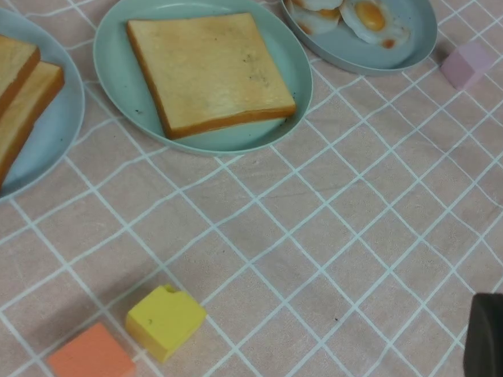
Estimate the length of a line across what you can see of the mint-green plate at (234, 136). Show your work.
True size ~ 18.7 cm
Opposite edges: (96, 72), (311, 72)
Size in the image = 311 - 96 = 215 px
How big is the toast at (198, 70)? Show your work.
True size ~ 11.7 cm
Opposite edges: (146, 81), (270, 56)
Size in the image = sqrt((270 - 146)**2 + (81 - 56)**2) = 126 px
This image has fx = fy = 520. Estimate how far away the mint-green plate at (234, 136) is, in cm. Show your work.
Depth = focal length * true size / size in the image = 520 * 18.7 / 215 = 45.2 cm
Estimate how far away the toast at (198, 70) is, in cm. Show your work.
Depth = focal length * true size / size in the image = 520 * 11.7 / 126 = 48.3 cm
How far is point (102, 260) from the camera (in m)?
0.355
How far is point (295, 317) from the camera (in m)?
0.384
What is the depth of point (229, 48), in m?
0.470
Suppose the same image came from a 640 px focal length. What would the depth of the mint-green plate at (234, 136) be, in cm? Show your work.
Depth = focal length * true size / size in the image = 640 * 18.7 / 215 = 55.7 cm
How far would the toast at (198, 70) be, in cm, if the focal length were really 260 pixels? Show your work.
Depth = focal length * true size / size in the image = 260 * 11.7 / 126 = 24.1 cm
